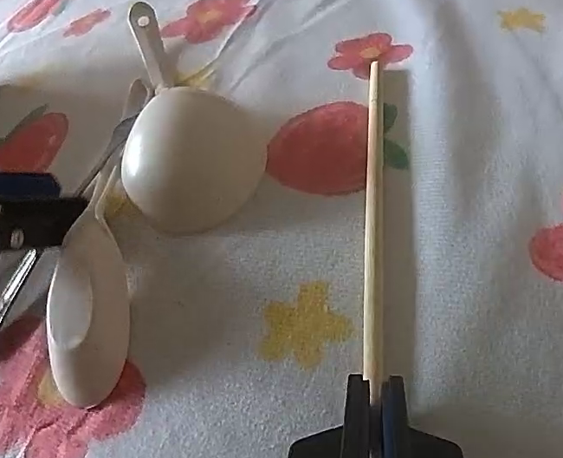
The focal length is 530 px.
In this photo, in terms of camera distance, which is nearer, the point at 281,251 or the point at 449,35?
the point at 281,251

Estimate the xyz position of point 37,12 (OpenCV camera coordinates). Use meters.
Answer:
(-0.210, -0.180, 0.389)

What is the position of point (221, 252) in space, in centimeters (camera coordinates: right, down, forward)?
(-1.9, 0.7, 17.1)

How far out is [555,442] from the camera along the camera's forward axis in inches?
4.25

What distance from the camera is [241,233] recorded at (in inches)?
6.87

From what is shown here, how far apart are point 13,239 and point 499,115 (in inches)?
6.81

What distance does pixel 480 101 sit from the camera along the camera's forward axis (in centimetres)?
18.9

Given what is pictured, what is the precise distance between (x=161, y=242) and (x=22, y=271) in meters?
0.059

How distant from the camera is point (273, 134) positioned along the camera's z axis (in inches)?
7.99

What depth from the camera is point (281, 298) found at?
0.155m

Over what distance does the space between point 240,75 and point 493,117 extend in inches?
4.46

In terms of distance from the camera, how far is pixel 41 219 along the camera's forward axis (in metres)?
0.167

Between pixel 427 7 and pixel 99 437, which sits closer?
pixel 99 437

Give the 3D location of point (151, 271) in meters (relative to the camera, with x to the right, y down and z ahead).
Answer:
(-0.044, 0.014, 0.174)

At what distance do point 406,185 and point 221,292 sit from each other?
0.068m

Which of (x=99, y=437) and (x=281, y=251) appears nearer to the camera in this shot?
(x=99, y=437)

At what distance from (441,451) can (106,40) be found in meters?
0.298

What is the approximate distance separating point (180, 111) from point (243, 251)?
5.6 cm

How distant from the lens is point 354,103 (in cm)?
20.4

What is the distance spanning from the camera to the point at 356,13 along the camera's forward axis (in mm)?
250

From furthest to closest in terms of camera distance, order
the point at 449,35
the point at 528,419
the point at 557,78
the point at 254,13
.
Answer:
the point at 254,13
the point at 449,35
the point at 557,78
the point at 528,419

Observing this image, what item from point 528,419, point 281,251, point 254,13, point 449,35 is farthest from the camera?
point 254,13

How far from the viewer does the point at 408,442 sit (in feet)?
0.313
